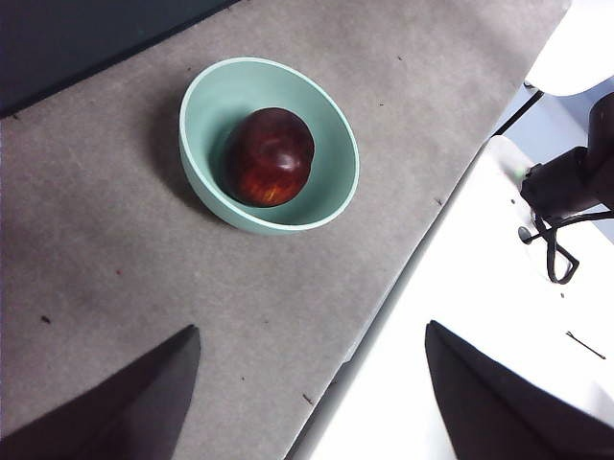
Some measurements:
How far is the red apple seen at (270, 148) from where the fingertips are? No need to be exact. About 16 centimetres.
